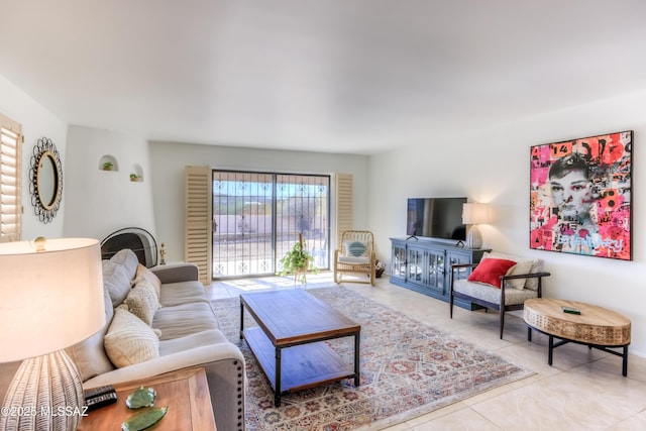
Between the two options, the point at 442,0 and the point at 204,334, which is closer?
the point at 442,0

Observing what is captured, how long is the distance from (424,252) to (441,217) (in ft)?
1.90

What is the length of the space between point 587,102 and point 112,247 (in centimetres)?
569

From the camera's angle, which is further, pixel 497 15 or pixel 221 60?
pixel 221 60

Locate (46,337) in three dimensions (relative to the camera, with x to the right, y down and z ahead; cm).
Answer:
(-77, 34, 93)

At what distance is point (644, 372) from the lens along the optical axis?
2680mm

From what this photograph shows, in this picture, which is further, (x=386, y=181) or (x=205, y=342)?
(x=386, y=181)

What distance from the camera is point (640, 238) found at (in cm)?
295

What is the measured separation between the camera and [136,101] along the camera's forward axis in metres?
3.25

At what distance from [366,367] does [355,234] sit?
152 inches

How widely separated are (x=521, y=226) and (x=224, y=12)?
3.82 meters

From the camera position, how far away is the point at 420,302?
4.60 metres

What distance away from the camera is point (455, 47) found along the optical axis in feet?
7.01

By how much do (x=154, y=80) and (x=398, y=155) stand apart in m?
4.30

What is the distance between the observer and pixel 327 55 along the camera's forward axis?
2252 mm

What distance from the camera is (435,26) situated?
1891 mm

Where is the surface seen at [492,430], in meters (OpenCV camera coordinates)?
(1.01, 1.29, 1.99)

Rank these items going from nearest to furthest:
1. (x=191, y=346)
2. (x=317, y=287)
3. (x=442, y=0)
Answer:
(x=442, y=0), (x=191, y=346), (x=317, y=287)

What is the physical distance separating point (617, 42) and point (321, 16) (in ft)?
6.10

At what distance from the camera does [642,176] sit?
2949mm

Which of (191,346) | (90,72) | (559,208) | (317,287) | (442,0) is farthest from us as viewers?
(317,287)

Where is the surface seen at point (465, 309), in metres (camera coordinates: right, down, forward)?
(1.84, 1.21, 4.27)

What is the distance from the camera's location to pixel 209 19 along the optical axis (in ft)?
6.01
